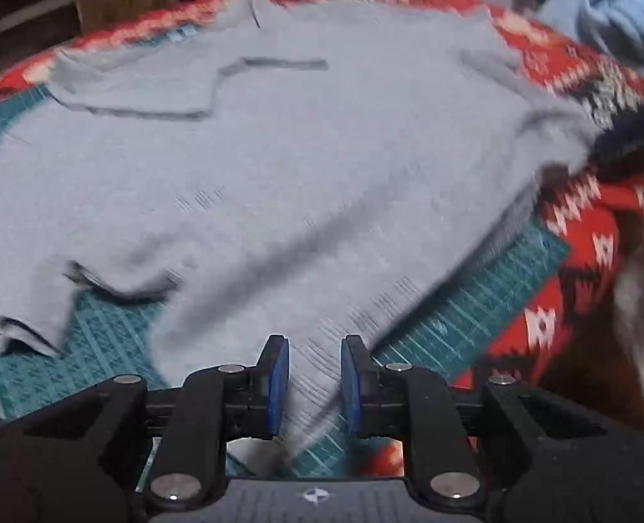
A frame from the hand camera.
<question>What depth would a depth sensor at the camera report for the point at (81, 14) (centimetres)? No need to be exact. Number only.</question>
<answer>150</answer>
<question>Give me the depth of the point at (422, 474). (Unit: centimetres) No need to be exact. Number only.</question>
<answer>6</answer>
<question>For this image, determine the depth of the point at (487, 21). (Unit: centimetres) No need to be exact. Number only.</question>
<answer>48</answer>
